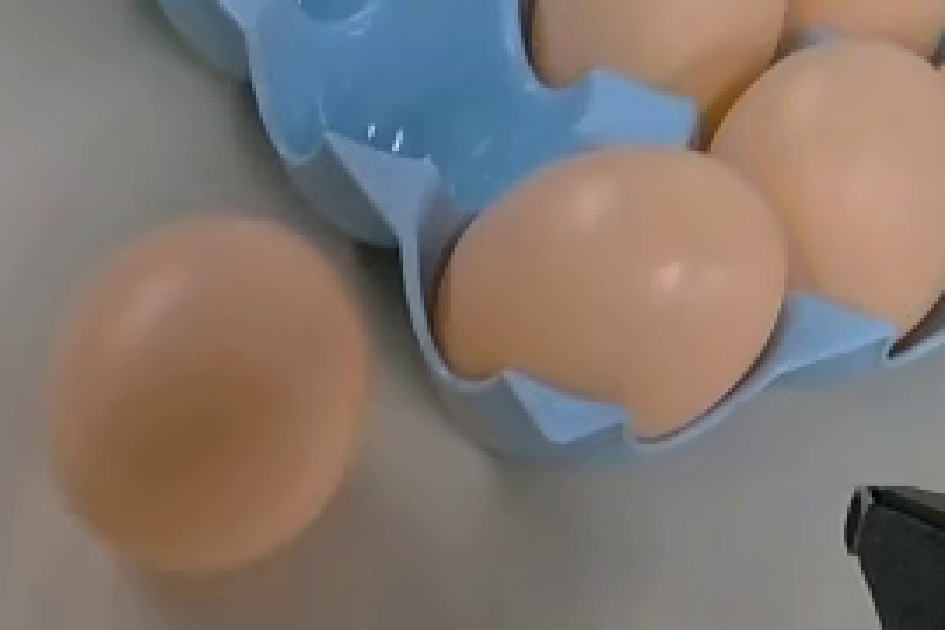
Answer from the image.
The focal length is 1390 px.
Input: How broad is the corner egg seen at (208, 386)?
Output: 3.9 cm
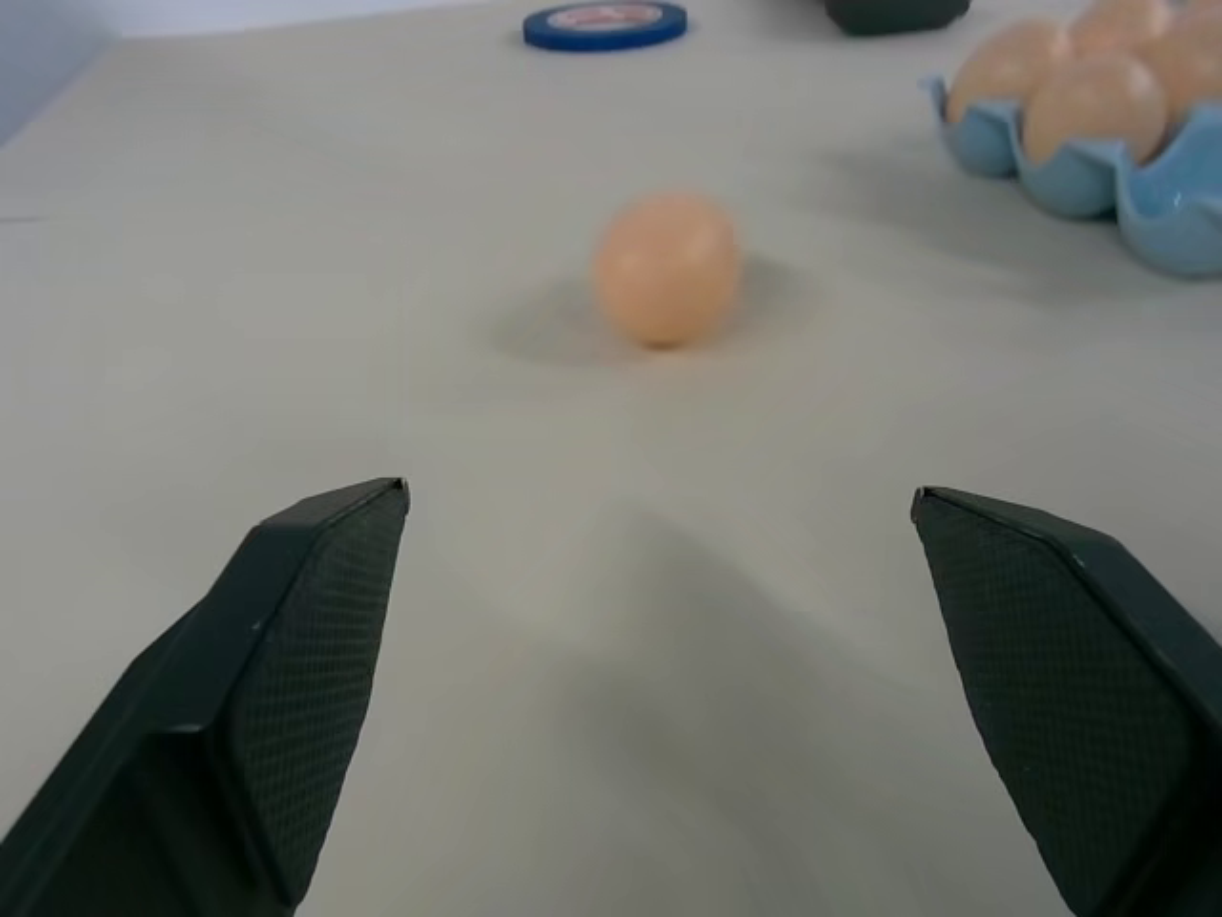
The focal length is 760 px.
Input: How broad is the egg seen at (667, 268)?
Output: 4.1 cm
